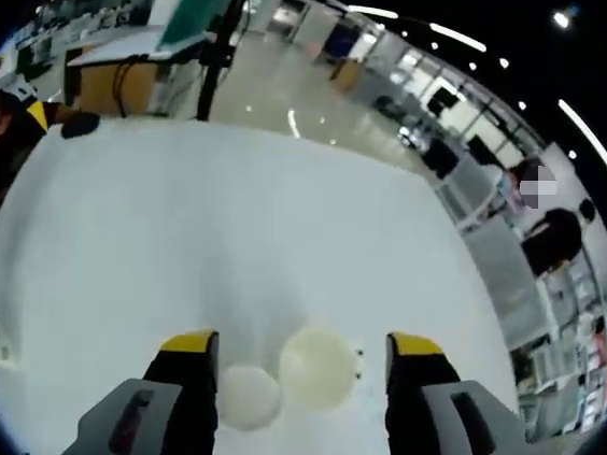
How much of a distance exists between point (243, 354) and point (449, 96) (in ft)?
15.933

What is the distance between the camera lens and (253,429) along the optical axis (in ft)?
0.380

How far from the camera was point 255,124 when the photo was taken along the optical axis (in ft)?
7.477

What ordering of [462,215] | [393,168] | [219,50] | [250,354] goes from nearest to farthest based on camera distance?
[250,354] → [219,50] → [393,168] → [462,215]

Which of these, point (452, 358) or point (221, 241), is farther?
point (452, 358)

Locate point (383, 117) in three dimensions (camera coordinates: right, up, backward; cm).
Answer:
(189.9, 261.5, -475.9)

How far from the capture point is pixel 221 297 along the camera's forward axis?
0.241 metres

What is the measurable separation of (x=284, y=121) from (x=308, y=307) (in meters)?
2.718

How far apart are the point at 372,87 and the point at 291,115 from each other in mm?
2892

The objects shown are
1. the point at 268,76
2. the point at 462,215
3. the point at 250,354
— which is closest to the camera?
the point at 250,354

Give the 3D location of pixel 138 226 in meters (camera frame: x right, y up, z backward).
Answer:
(-0.213, 0.003, -0.240)

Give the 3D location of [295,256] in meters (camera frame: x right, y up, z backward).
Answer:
(-0.011, -0.041, -0.322)

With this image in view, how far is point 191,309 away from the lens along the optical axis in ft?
0.711

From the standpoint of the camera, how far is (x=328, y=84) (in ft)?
14.886

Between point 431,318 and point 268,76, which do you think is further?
point 268,76

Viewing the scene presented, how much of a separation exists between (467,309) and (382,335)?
329 millimetres

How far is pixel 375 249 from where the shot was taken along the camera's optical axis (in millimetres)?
408

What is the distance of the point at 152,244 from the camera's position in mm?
237

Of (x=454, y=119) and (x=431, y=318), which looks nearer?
(x=431, y=318)

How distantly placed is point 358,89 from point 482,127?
3.070 m

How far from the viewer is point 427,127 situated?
14.752ft

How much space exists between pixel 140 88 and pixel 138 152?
1.562m

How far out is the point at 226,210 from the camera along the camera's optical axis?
0.317 m
